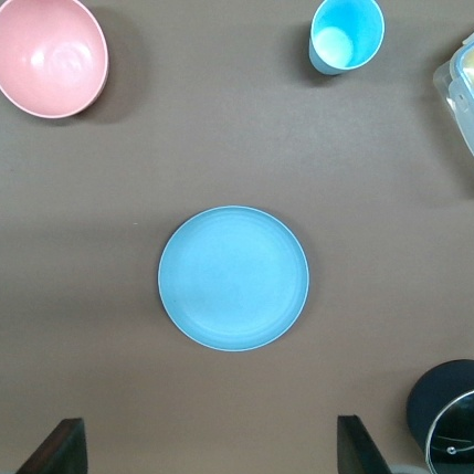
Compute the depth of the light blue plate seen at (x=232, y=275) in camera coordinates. 58.5 cm
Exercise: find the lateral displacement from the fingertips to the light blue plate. 0.3 cm right
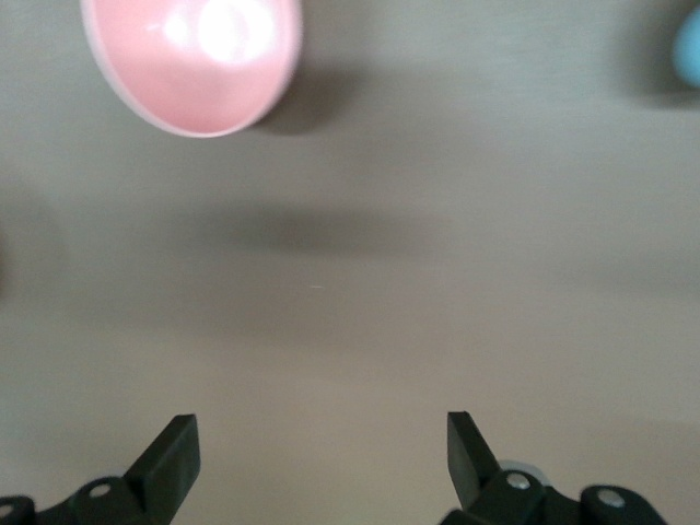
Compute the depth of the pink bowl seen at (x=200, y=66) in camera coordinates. 31.0 cm
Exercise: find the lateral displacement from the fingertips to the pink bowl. 10.0 cm left
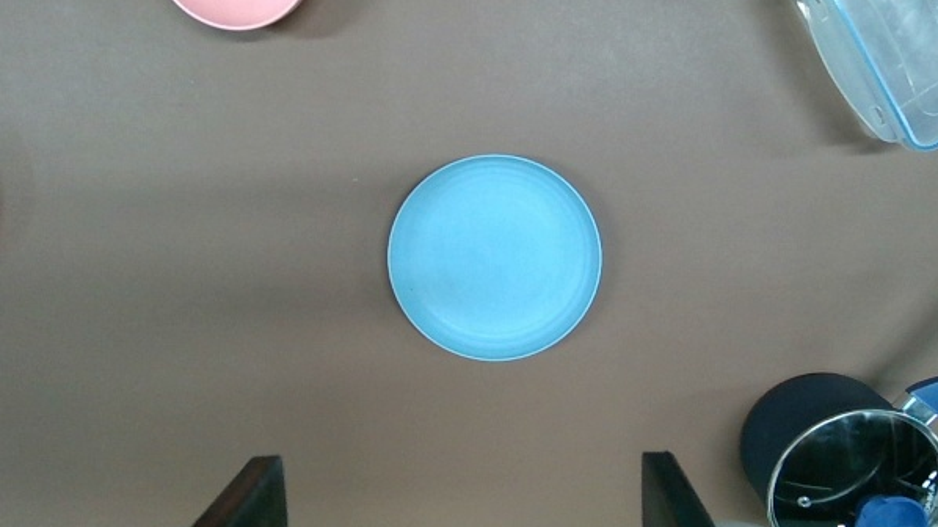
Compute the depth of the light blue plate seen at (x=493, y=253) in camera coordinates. 58.5 cm
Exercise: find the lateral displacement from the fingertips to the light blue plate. 0.3 cm right
